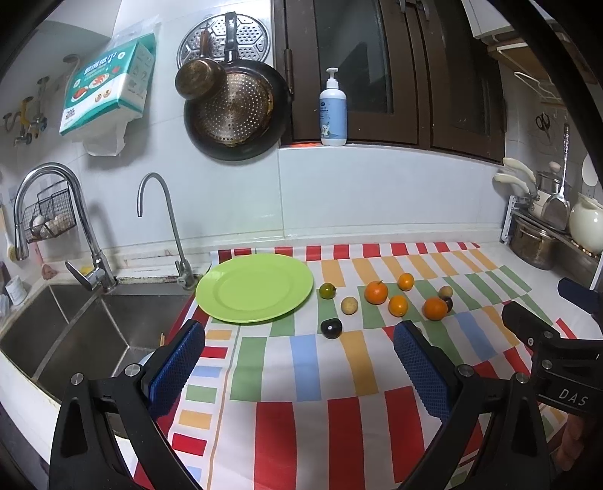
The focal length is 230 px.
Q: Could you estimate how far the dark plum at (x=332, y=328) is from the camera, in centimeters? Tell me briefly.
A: Close to 30.5 centimetres.
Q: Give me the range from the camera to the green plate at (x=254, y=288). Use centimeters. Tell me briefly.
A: Around 42.6 centimetres.
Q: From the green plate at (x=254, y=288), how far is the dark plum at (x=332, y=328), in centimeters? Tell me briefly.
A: Just about 18.1 centimetres.
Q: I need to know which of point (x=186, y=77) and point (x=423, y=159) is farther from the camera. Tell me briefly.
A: Farther: point (x=423, y=159)
